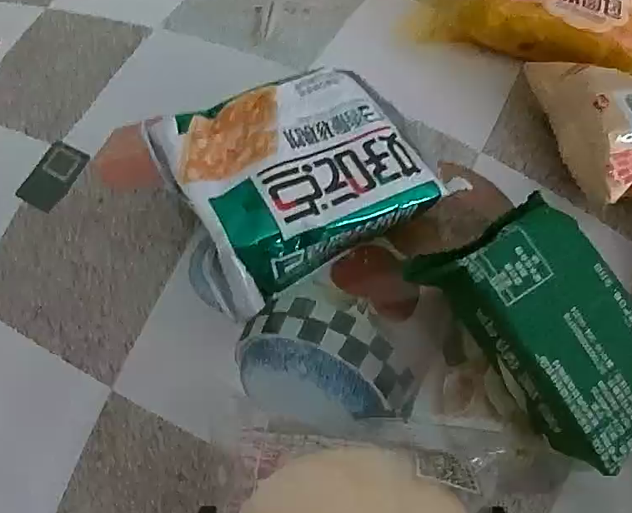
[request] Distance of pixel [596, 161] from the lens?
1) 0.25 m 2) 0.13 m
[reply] 2
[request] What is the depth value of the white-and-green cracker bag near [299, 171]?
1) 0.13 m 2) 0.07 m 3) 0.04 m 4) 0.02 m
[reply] 1
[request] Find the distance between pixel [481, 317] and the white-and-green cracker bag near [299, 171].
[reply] 0.06 m
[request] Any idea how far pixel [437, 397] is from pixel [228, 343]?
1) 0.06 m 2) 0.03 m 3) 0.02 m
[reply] 1
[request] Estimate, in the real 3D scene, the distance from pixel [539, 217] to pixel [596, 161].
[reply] 0.03 m
